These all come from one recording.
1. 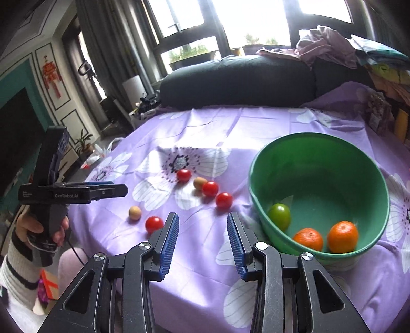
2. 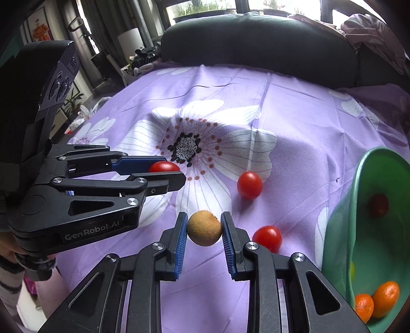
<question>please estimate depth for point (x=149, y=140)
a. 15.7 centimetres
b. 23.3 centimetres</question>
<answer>b</answer>
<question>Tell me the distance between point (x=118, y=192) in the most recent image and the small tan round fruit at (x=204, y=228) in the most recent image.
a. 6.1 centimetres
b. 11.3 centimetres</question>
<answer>a</answer>
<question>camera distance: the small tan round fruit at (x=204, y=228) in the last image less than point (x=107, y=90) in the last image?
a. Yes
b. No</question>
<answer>a</answer>
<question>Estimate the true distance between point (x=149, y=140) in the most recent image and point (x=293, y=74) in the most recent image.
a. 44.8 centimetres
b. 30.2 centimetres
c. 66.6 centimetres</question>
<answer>a</answer>
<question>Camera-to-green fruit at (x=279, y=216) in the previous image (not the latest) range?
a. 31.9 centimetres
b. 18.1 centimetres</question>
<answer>b</answer>
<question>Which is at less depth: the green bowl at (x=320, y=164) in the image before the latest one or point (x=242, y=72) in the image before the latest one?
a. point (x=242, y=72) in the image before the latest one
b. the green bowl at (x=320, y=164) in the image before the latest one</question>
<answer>b</answer>
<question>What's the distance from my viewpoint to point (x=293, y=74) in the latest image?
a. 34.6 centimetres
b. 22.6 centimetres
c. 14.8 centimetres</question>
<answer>a</answer>
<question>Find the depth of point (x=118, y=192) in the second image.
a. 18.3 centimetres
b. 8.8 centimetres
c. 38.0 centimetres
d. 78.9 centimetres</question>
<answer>b</answer>
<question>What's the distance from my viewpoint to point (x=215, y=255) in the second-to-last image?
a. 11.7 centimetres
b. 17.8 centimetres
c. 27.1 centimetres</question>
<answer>b</answer>
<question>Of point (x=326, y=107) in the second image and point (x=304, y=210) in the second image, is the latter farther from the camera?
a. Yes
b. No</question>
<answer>b</answer>
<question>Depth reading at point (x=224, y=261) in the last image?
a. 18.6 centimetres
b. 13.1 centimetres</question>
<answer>b</answer>
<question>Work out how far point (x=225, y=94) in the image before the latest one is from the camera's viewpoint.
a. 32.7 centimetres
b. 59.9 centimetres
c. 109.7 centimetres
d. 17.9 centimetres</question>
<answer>b</answer>
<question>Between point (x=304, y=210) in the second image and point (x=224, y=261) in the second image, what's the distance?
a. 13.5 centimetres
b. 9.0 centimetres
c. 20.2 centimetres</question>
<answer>b</answer>
